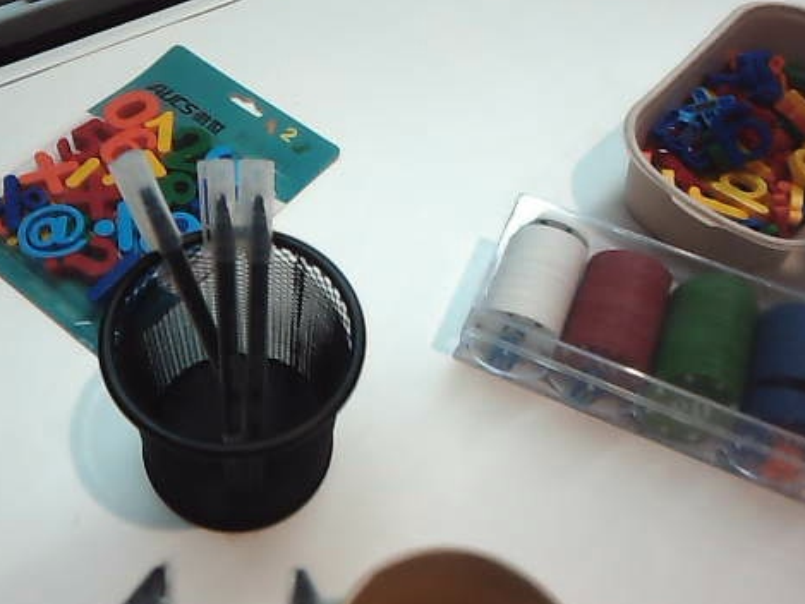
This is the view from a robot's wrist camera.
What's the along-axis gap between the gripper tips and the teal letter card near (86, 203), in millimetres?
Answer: 306 millimetres more.
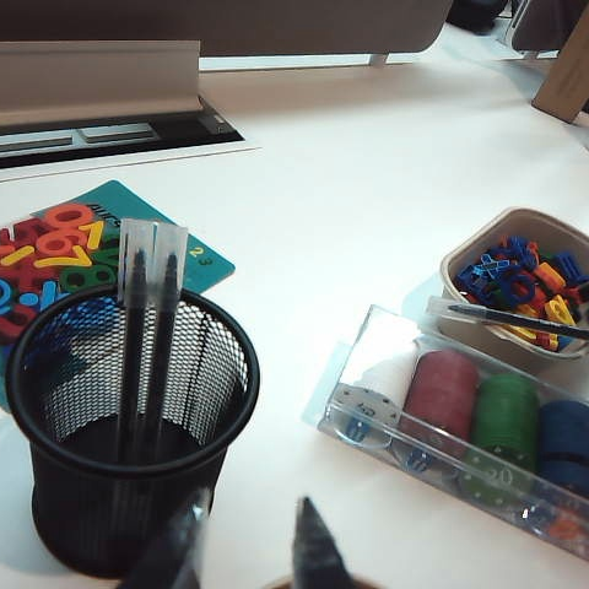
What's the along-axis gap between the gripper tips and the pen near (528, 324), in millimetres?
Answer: 242 millimetres more.
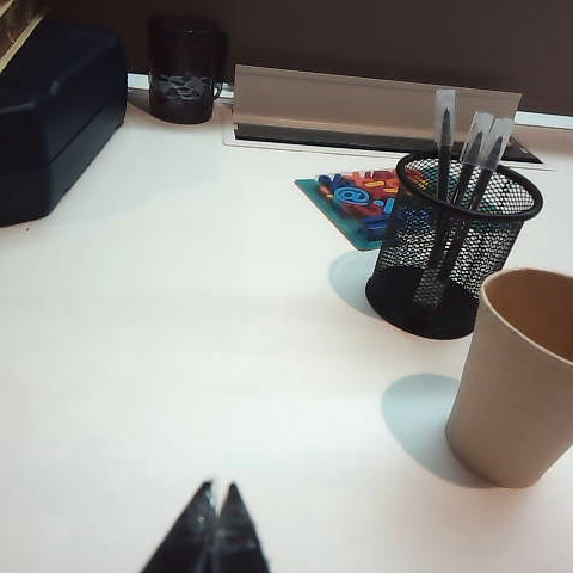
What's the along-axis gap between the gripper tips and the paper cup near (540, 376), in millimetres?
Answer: 117 millimetres more.
